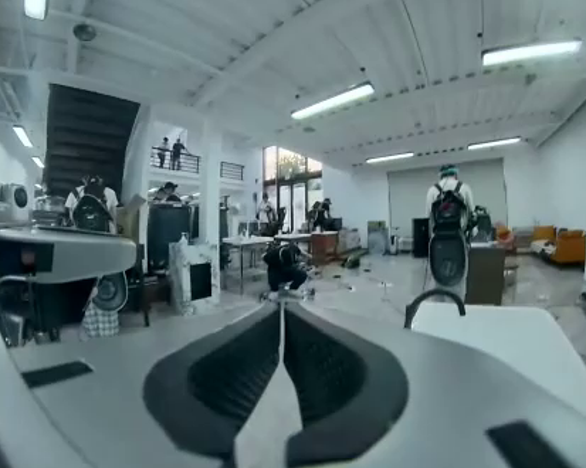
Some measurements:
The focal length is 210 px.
**Question:** Looking at this photo, what's the depth of the spot at (383,101)?
(1) 9.1 ft
(2) 29.2 ft
(3) 16.4 ft
(4) 5.1 ft
**Answer:** 1

**Question:** Depth of the spot at (257,78) from the viewer?
(1) 14.2 ft
(2) 2.0 ft
(3) 7.4 ft
(4) 3.8 ft
**Answer:** 3

**Question:** Which has the lower depth value, the spot at (172,74) or the spot at (250,260)?
(1) the spot at (250,260)
(2) the spot at (172,74)
**Answer:** 2

**Question:** Give the depth of the spot at (366,209) relative to the camera.
(1) 3.5 ft
(2) 9.9 ft
(3) 5.9 ft
(4) 16.5 ft
**Answer:** 4

**Question:** What distance separates the spot at (97,155) from the camera?
(1) 25.9 ft
(2) 46.4 ft
(3) 14.4 ft
(4) 8.0 ft
**Answer:** 4

**Question:** What's the z-distance of the spot at (380,193) from the camera?
(1) 6.6 ft
(2) 15.9 ft
(3) 4.2 ft
(4) 10.2 ft
**Answer:** 2

**Question:** distance from the spot at (366,209) to the spot at (380,193)?
(1) 1.7 ft
(2) 12.1 ft
(3) 3.2 ft
(4) 6.2 ft
**Answer:** 1

